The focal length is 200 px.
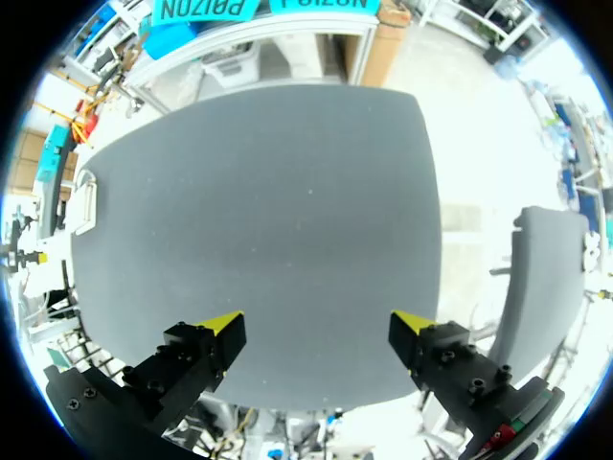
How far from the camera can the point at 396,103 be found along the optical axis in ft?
1.083

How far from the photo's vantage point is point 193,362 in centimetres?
6.0

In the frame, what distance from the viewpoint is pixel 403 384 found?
32.3 centimetres

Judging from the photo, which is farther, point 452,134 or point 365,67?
point 452,134

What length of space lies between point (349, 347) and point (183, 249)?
0.357 meters

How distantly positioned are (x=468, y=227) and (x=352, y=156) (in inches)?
41.60

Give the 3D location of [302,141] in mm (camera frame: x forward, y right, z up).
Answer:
(329, -26, 170)

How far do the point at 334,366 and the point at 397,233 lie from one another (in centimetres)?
26.7

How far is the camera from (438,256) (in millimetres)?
327

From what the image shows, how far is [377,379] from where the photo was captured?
0.323 meters

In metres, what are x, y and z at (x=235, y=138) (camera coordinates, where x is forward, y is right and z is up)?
(0.329, -0.154, 0.188)

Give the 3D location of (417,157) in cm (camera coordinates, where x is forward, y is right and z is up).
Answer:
(32.9, 18.8, 15.2)

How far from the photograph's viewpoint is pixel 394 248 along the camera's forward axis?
327 millimetres

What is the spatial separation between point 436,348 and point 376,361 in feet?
1.085

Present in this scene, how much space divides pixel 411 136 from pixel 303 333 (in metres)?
0.416

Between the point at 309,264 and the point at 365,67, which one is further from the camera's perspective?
the point at 365,67

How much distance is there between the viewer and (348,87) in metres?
0.330

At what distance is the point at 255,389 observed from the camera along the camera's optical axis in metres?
0.325

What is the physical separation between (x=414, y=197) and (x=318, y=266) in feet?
0.680

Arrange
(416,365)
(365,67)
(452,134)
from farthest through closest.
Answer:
(452,134) → (365,67) → (416,365)

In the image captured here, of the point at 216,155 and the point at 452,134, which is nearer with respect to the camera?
the point at 216,155

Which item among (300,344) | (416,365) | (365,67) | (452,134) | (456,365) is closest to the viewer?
(456,365)

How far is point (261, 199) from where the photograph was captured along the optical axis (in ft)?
1.076
